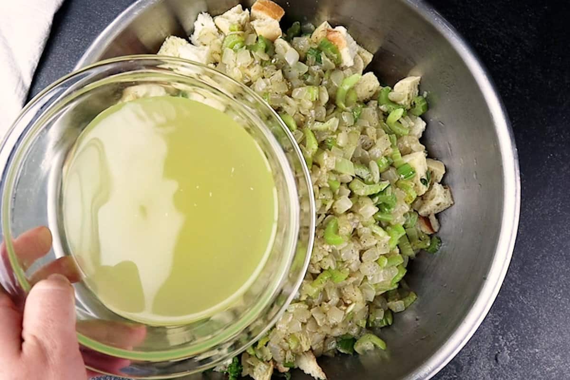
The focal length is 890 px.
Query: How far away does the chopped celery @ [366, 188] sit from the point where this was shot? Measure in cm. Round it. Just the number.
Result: 59
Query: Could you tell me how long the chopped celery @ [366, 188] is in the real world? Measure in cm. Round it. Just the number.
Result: 3
